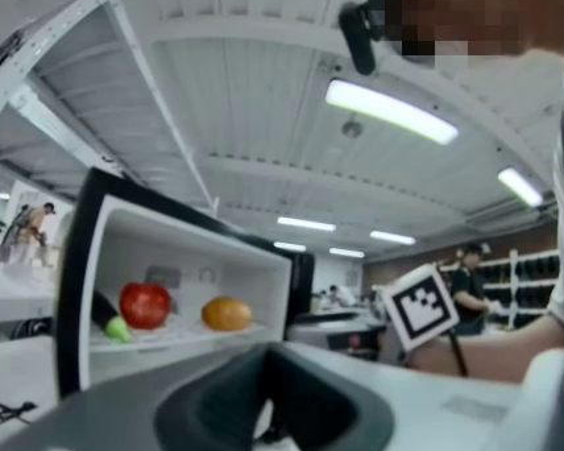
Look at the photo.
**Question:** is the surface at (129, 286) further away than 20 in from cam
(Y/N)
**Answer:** N.

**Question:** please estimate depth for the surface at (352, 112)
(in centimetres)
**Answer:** The camera is 179.1 cm from the surface at (352, 112).

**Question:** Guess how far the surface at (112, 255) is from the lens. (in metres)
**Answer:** 0.290 m or so.

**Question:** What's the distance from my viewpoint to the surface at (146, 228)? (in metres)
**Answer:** The surface at (146, 228) sits about 0.228 m away.

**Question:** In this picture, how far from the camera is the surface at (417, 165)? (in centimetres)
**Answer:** Somewhere near 245.3 cm.

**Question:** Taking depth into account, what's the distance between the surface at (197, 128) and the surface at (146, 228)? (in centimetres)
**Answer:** That's roughly 254.4 cm.

